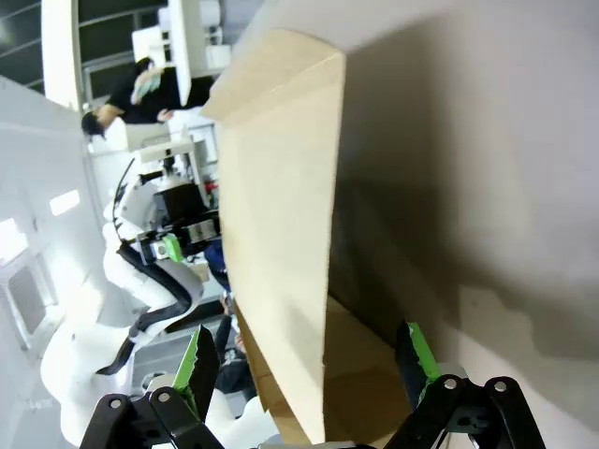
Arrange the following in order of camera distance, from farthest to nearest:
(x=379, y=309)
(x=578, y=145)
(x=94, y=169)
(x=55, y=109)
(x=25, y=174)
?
(x=94, y=169) → (x=55, y=109) → (x=25, y=174) → (x=379, y=309) → (x=578, y=145)

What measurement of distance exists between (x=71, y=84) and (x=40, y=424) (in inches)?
190.88

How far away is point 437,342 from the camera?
181 mm

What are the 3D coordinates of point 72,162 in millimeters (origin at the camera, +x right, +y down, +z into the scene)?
(-3191, -999, 3974)

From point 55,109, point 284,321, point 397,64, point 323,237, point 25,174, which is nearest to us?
point 323,237

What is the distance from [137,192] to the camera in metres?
0.420

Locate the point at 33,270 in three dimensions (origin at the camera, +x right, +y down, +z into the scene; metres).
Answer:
(-2.390, 0.335, 2.380)

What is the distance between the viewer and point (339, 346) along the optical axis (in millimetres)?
241

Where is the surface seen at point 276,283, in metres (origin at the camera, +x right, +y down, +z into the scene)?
(-0.013, 0.027, 0.184)

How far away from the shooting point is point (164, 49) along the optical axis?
3.638 m

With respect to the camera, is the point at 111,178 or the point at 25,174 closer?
the point at 25,174

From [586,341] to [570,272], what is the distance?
27 millimetres

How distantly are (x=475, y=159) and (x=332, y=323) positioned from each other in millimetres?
188

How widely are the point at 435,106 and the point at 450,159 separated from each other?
2.5cm

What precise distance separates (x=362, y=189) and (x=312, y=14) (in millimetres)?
136

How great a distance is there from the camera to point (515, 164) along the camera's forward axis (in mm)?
107

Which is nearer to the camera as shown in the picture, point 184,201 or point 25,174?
point 184,201

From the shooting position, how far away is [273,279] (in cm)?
18.8

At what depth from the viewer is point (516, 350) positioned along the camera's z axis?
0.123 m

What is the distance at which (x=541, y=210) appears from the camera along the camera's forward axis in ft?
0.330

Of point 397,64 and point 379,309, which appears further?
point 379,309

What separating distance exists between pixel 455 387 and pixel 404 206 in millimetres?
111

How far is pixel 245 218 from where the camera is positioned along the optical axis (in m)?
0.236
